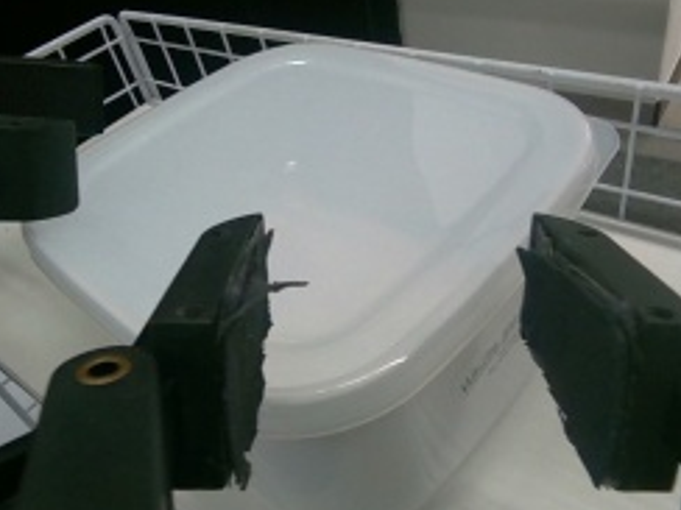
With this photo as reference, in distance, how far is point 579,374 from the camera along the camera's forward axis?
7.4cm

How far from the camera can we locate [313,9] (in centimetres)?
134.1

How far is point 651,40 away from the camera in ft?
4.826

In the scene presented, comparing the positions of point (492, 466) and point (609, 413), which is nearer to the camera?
point (609, 413)

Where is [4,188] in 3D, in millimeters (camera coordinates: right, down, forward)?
(-75, -15, 135)

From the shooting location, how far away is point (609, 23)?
149.7 cm

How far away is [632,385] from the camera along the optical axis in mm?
65

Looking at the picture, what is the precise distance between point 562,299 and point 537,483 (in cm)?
8.8

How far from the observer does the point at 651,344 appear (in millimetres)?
64

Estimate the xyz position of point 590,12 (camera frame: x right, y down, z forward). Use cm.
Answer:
(63.6, -61.8, 150.7)

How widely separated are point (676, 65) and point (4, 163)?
6.250 ft

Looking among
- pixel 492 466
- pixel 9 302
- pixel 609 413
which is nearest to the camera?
pixel 609 413

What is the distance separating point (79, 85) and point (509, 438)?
0.170 meters

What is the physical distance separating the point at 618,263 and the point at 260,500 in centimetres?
11.4

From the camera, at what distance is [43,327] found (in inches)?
8.73

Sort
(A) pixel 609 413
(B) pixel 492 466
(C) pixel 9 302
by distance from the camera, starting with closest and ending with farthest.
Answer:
(A) pixel 609 413
(B) pixel 492 466
(C) pixel 9 302

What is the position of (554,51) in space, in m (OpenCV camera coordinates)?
(0.585, -0.559, 1.630)

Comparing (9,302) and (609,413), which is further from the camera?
(9,302)

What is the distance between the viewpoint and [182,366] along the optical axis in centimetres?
6.9

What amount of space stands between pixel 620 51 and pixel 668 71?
6.66 inches

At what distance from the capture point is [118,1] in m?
1.078
